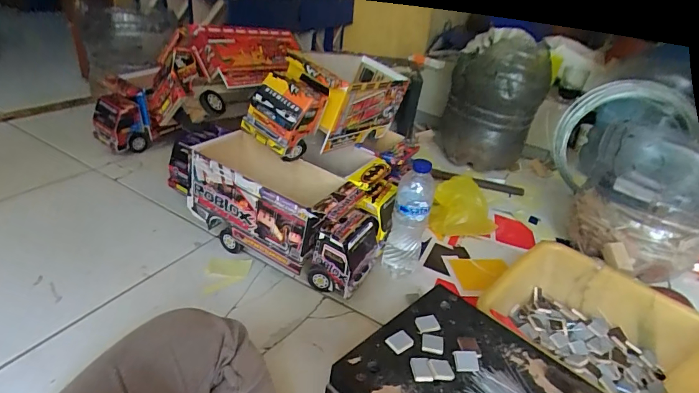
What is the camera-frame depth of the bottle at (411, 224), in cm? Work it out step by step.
Edges: (423, 159), (395, 277)
True size parallel to the image plane ≈ 21.5 cm
Apparent size = √((423 − 395)² + (277 − 159)²) = 121 px
Focal length ≈ 420 px
Depth = focal length × true size ÷ apparent size = 420 × 21.5 ÷ 121 = 74.6 cm
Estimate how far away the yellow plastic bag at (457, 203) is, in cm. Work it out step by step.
Edges: (428, 224), (495, 224)
True size parallel to the image plane ≈ 14.9 cm
Apparent size = 495 − 428 = 67 px
Depth = focal length × true size ÷ apparent size = 420 × 14.9 ÷ 67 = 93.4 cm
